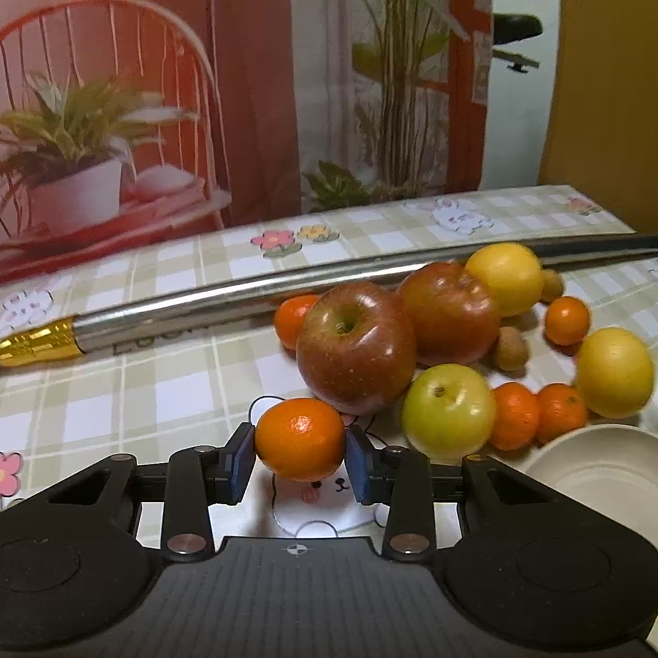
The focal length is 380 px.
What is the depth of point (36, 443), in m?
0.19
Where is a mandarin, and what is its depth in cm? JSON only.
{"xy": [300, 438], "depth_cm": 13.7}
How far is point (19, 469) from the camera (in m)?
0.18
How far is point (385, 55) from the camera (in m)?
0.44
